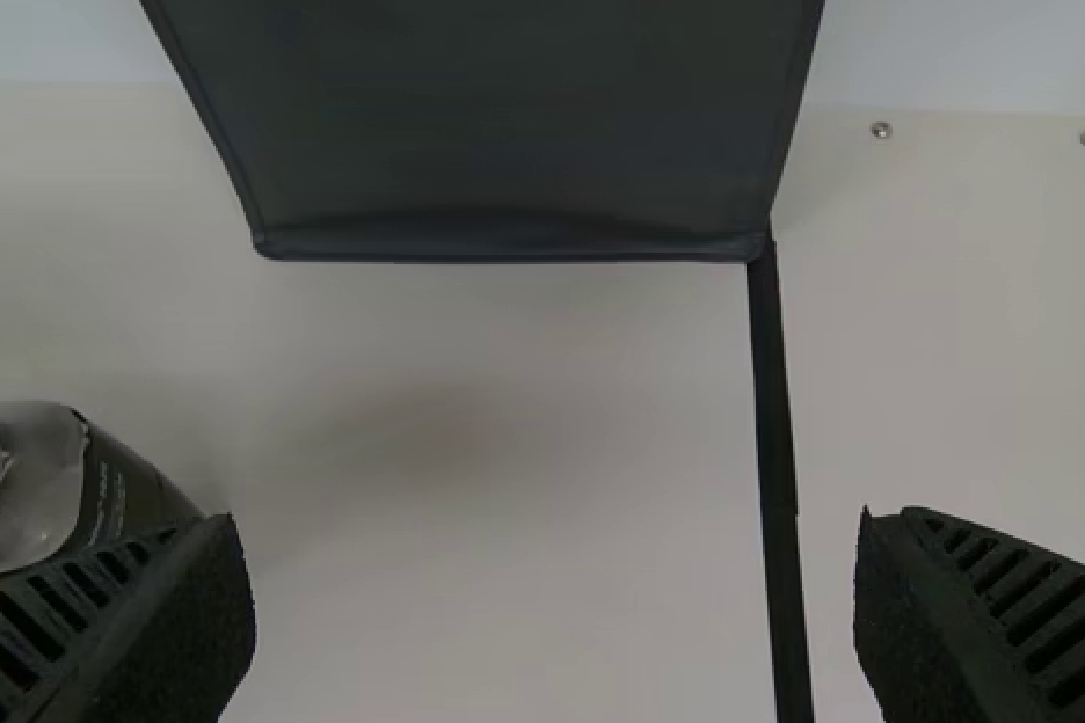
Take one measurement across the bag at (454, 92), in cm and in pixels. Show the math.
True size ~ 29.0 cm
Edges: (188, 92), (800, 92)
Size in the image = 800 - 188 = 612 px
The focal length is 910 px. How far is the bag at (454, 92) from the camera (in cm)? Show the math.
Distance from the camera = focal length * true size / size in the image = 910 * 29.0 / 612 = 43.1 cm
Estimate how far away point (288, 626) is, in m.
0.44
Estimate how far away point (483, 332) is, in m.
0.51
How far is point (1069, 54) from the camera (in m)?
0.56
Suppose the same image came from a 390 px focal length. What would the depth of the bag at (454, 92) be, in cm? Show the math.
Distance from the camera = focal length * true size / size in the image = 390 * 29.0 / 612 = 18.5 cm
